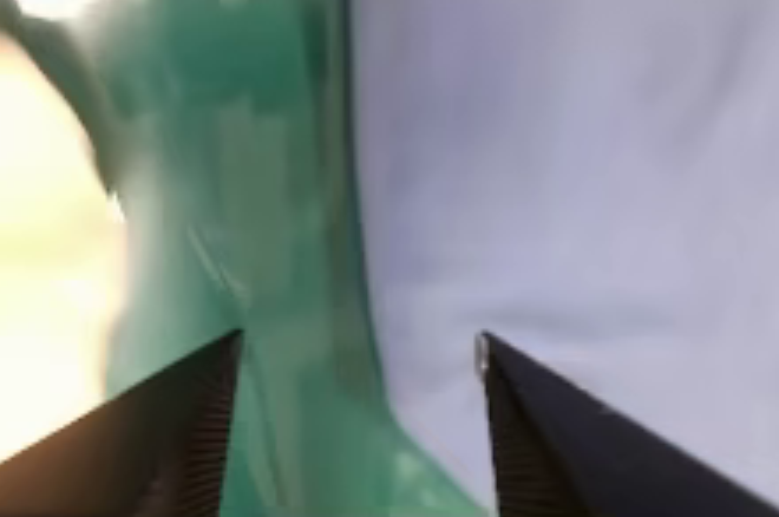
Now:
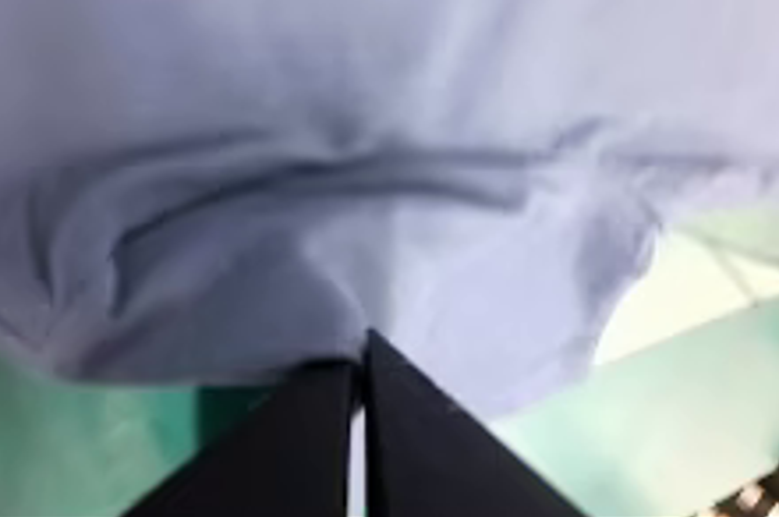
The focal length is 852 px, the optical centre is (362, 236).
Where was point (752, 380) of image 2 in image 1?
out of view
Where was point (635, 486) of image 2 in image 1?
out of view
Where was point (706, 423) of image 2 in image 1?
out of view
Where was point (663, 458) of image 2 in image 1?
out of view
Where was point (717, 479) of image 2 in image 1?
out of view
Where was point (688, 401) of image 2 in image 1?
out of view
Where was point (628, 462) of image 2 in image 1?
out of view
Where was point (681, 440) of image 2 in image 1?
out of view
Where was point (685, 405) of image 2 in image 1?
out of view
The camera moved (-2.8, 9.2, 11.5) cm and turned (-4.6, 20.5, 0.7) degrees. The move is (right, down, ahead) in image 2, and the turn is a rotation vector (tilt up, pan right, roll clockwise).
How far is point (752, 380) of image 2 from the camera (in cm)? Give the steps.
Same point in image 1: out of view, so can't triangulate
Estimated depth ≈ 48.1 cm
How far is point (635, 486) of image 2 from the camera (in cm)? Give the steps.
Same point in image 1: out of view, so can't triangulate
Estimated depth ≈ 46.1 cm
